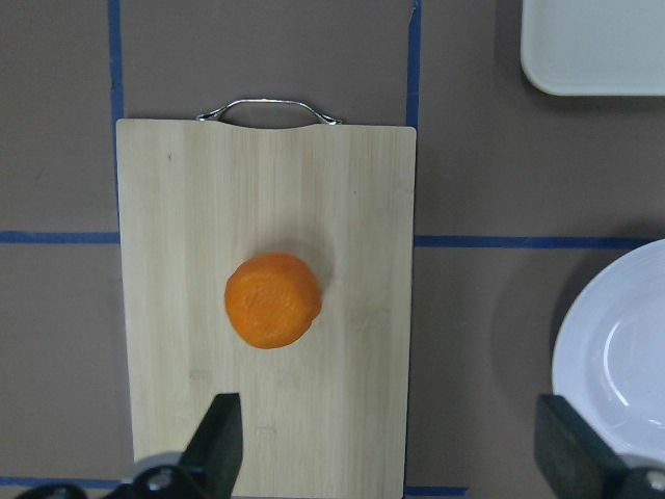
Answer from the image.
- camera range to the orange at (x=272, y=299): 0.347 metres
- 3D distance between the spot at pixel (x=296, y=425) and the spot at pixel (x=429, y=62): 0.326 metres
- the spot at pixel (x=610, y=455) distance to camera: 0.113 metres
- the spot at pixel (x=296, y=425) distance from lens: 0.424 metres
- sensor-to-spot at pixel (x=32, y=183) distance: 0.402 metres
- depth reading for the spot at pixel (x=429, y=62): 0.384 metres
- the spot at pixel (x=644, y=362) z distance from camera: 0.425 metres
